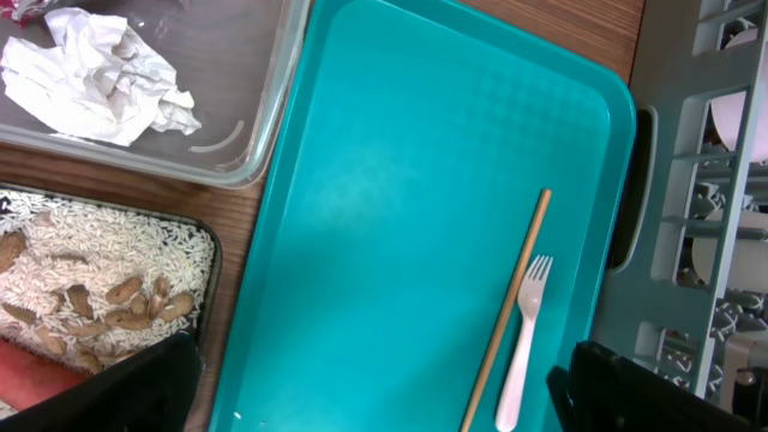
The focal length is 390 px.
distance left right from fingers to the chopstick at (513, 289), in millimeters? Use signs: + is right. 111
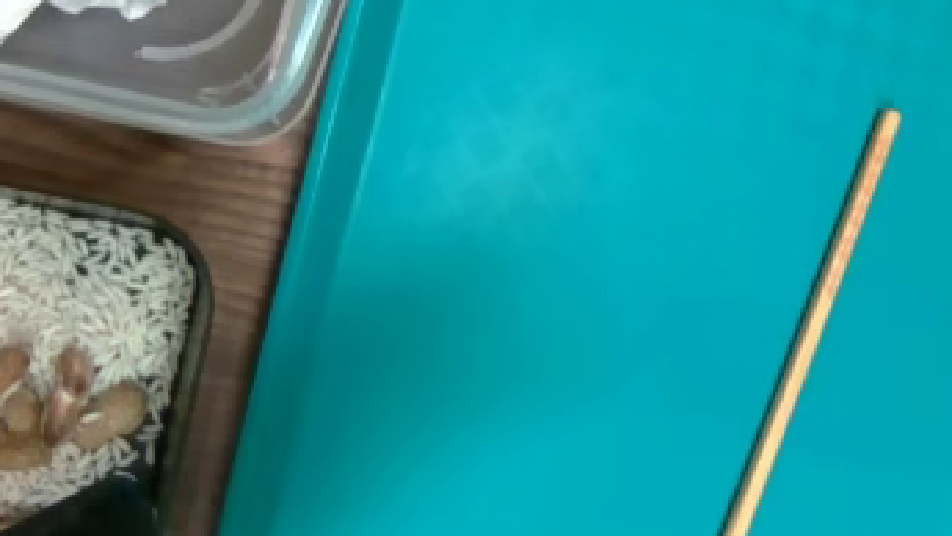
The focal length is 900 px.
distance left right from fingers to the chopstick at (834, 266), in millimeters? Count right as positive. 92
